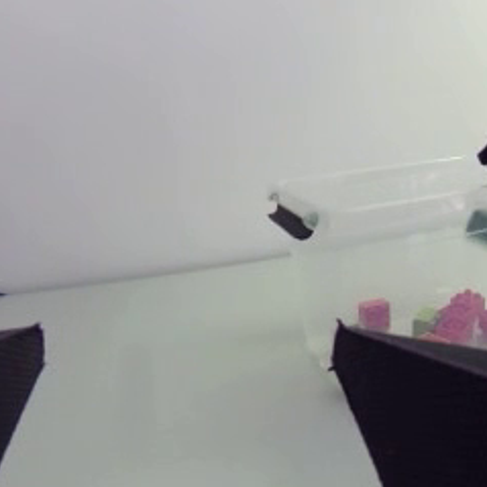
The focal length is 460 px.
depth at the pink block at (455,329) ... 14.1 in.
